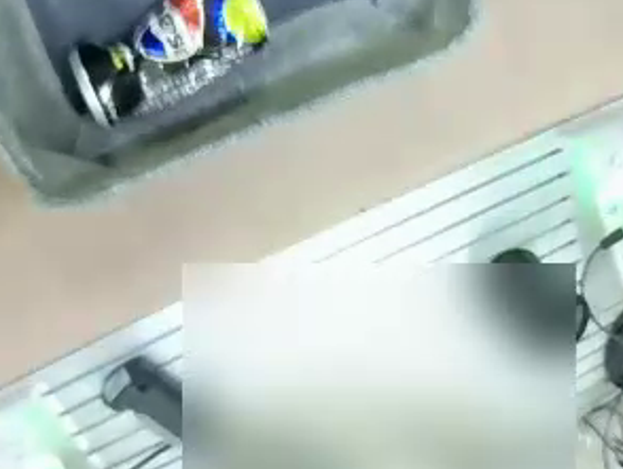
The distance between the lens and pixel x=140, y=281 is 53.9 cm.
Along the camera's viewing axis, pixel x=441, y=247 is 78.9 cm out.
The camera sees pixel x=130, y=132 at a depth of 47.7 cm.
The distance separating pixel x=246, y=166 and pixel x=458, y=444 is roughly 43.4 cm.
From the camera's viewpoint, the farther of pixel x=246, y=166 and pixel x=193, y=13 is pixel x=246, y=166.
